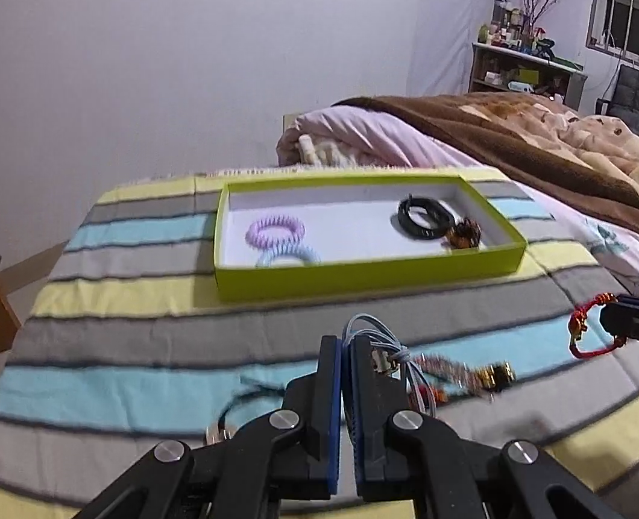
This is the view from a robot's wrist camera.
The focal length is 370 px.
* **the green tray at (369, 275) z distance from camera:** 29.2 cm
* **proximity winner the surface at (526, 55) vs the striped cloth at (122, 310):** the striped cloth at (122, 310)
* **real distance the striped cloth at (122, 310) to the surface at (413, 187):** 34.0 cm
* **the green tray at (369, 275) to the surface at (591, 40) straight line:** 276.8 cm
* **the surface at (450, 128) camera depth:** 70.8 cm
